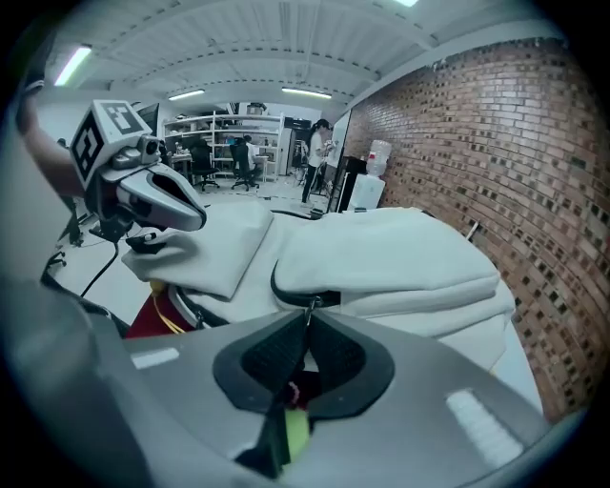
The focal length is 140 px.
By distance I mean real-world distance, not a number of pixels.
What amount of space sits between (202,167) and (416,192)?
385.8 centimetres

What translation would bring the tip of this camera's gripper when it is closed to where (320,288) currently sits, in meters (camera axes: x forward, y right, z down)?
(0.035, 0.020, -0.003)

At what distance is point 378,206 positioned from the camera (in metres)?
1.818

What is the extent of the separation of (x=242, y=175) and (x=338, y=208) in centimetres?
216.4

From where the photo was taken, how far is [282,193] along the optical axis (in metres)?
3.045

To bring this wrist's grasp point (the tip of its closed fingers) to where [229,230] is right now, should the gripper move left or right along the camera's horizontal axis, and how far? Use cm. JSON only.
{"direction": "left", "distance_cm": 12.9}

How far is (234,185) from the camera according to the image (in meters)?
2.957

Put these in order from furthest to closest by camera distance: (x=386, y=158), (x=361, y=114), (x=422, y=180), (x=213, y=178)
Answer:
(x=213, y=178), (x=361, y=114), (x=386, y=158), (x=422, y=180)

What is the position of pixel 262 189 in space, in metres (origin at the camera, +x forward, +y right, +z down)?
(3.164, -1.059, -1.176)

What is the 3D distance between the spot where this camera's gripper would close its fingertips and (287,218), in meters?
0.265

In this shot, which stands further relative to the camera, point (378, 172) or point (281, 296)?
point (378, 172)

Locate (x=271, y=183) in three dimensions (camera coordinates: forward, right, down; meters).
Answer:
(3.726, -1.011, -1.540)

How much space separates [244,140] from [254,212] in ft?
9.959

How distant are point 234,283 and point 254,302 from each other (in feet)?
0.121

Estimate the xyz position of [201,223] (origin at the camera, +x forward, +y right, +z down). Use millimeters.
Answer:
(143, -122, -19)

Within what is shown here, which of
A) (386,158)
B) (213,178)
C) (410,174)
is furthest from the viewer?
(213,178)

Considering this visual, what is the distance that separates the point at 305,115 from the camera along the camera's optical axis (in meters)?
3.629

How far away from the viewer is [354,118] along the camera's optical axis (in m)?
2.646

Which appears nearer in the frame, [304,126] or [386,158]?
[386,158]

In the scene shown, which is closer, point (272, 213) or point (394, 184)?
point (272, 213)

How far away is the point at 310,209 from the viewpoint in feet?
8.269

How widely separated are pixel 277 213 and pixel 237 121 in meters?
4.858

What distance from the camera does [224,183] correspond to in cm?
319.8

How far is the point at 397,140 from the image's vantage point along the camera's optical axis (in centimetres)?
139.9

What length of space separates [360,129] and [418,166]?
1.896 metres

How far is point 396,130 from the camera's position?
4.606 ft
